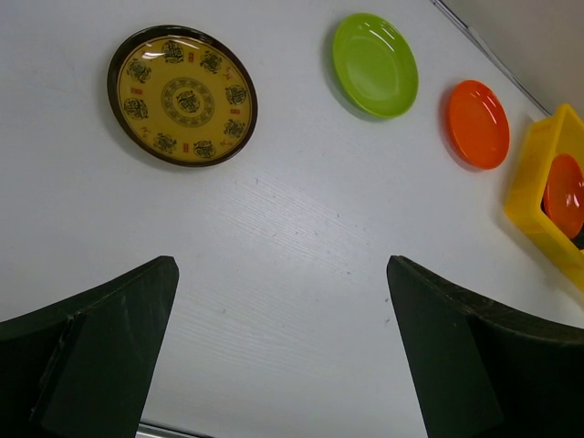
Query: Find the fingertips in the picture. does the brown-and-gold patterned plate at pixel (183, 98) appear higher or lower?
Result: Higher.
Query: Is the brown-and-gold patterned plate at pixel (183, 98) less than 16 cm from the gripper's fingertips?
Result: No.
